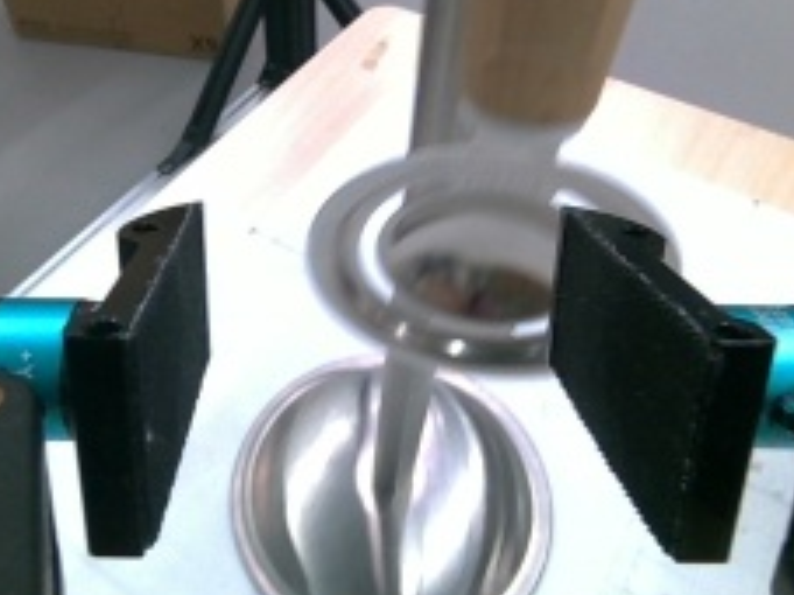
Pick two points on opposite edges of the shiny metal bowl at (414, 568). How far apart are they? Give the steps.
Real size ≈ 14.4 cm
Opposite edges: (236, 502), (547, 502)
Size in the image = 547 - 236 = 311 px
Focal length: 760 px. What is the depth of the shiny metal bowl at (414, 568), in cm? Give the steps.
Depth = focal length * real size / size in the image = 760 * 14.4 / 311 = 35.2 cm
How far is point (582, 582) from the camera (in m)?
0.329
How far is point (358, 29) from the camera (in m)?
0.652
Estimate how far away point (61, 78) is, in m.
1.616
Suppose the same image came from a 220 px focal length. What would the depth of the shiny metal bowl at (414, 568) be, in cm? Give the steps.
Depth = focal length * real size / size in the image = 220 * 14.4 / 311 = 10.2 cm
